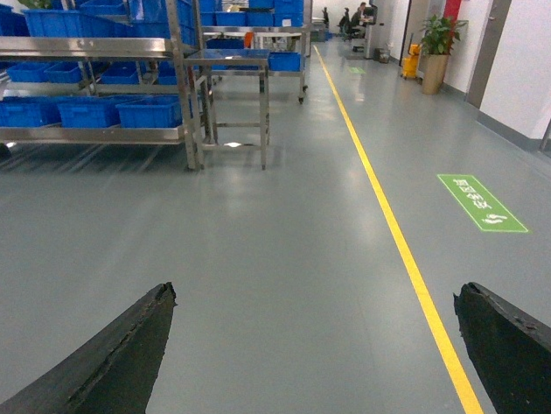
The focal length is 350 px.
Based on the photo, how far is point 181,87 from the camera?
2.33 meters

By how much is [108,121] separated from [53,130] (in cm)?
35.8

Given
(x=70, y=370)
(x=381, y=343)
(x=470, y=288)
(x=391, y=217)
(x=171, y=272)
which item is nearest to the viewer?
(x=70, y=370)

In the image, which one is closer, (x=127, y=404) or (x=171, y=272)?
(x=127, y=404)

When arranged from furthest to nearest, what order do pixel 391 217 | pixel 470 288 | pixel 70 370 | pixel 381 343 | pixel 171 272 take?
pixel 391 217, pixel 171 272, pixel 381 343, pixel 470 288, pixel 70 370

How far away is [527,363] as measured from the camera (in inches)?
2.87

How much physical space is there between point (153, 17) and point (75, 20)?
539mm

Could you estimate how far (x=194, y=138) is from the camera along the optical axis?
2.58 m

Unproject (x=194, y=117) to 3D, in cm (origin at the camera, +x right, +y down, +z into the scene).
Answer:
(-57.1, -63.1, 250.6)

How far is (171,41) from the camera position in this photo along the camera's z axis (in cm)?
220.4

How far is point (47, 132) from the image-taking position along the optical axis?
7.863ft

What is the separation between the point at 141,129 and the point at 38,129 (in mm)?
700

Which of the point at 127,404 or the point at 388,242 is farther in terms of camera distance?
the point at 388,242

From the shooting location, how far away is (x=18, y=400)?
2.39 inches

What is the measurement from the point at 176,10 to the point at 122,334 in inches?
96.98

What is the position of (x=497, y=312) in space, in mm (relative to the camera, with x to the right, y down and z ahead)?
(54, 26, 83)

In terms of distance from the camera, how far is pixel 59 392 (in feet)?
0.20

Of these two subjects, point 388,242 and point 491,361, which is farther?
point 388,242

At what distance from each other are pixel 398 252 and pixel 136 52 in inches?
74.57

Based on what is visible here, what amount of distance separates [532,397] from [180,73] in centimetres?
248.5

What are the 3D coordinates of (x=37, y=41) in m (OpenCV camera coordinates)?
(-1.413, -0.982, 2.123)

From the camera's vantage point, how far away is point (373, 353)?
4.107 feet

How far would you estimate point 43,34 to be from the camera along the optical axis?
216.5 cm
